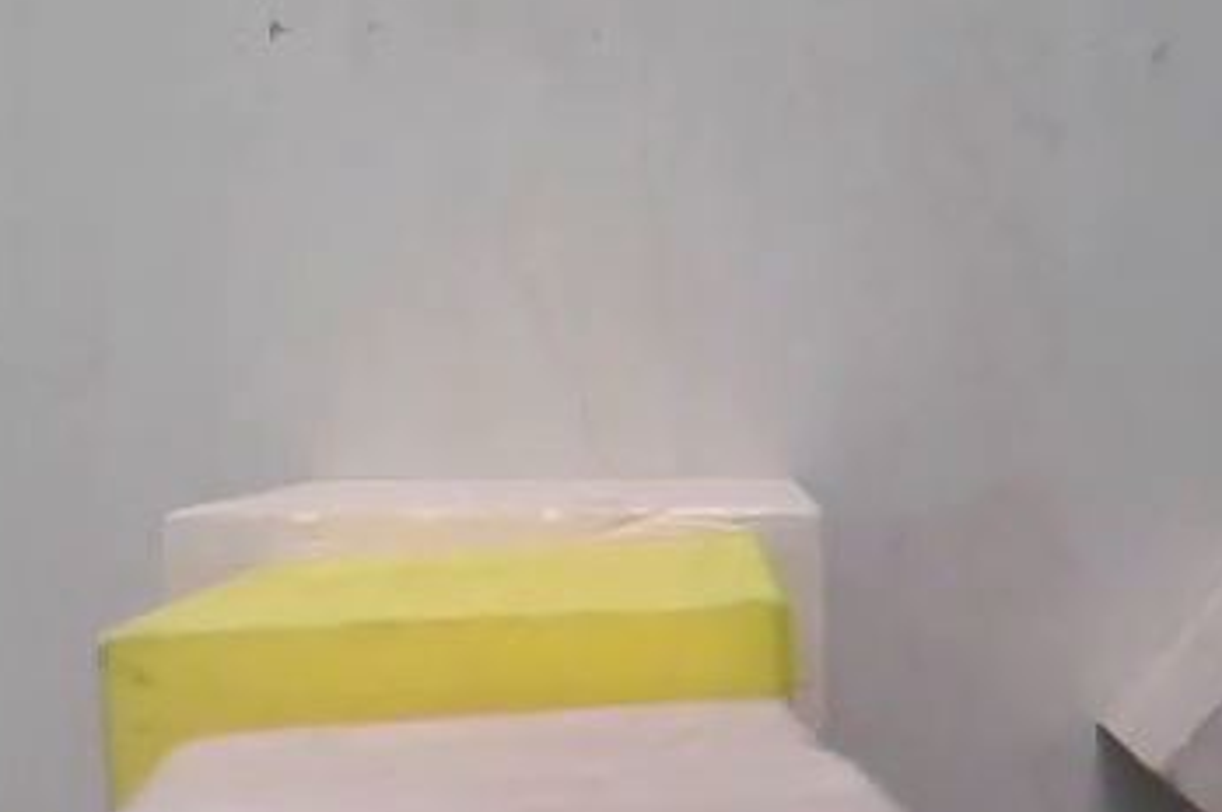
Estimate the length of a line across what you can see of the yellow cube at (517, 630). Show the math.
True size ≈ 5.9 cm
Edge pixels: (106, 699), (780, 587)
Apparent size = √((780 − 106)² + (699 − 587)²) = 683 px
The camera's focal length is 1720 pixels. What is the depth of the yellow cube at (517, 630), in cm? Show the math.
Depth = focal length × true size / apparent size = 1720 × 5.9 / 683 = 14.9 cm
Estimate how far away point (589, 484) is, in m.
0.279
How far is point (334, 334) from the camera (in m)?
0.287
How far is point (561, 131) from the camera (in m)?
0.281
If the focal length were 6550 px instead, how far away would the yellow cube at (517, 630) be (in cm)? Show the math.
Depth = focal length × true size / apparent size = 6550 × 5.9 / 683 = 56.6 cm
